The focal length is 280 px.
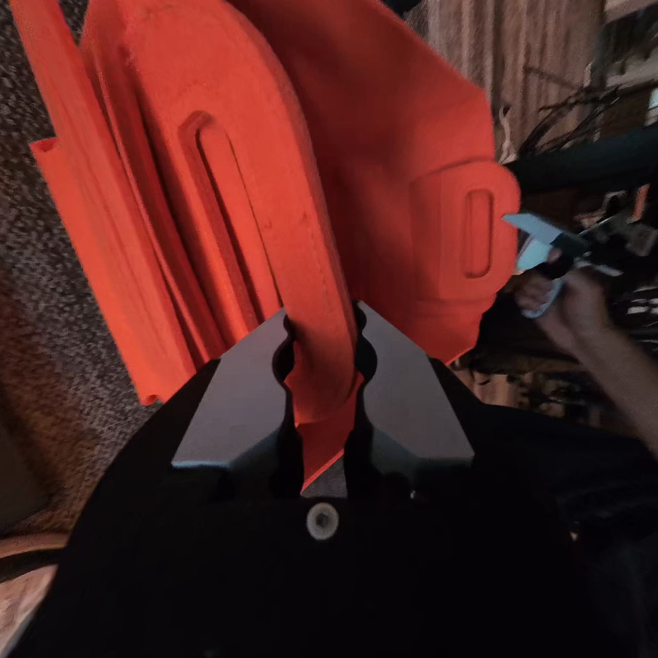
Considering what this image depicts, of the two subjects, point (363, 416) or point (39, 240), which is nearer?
point (363, 416)

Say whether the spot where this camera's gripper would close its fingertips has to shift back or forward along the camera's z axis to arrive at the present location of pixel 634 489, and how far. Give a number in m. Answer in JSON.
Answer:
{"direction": "forward", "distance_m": 0.402}

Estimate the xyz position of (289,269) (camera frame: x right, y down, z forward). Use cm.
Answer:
(-1.5, -2.3, 10.6)

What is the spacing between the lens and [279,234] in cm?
10.2

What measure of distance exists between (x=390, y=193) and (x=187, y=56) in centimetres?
33.5

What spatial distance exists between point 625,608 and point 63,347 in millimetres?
834

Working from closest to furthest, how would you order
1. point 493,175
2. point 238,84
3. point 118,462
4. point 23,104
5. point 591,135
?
point 118,462
point 238,84
point 23,104
point 493,175
point 591,135

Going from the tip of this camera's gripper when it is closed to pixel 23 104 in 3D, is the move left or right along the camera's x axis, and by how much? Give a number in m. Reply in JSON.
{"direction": "left", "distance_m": 0.271}

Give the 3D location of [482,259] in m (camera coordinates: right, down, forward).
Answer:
(0.208, -0.094, 0.374)

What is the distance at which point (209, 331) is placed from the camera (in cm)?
14.1

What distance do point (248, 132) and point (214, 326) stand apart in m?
0.088

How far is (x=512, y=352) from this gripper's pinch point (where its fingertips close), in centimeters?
122.7

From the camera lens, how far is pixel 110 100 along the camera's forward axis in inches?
4.13

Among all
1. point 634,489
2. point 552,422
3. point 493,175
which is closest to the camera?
point 493,175

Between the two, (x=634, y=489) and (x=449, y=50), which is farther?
(x=449, y=50)

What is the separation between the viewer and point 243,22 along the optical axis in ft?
0.268

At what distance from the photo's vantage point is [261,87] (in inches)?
3.31

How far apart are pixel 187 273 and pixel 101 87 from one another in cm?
7.3

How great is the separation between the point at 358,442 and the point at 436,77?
13.59 inches

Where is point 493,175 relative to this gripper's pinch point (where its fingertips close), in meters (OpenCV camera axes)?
(0.204, -0.176, 0.189)

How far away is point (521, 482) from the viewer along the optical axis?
2.35 inches

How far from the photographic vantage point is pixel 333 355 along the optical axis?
0.116 metres

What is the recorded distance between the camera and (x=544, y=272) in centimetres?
35.8

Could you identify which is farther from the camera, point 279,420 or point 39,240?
point 39,240

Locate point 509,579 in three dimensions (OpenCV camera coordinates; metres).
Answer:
(0.028, 0.039, 0.043)

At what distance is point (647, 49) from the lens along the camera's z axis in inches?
126.82

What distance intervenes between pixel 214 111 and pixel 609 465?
3.043 ft
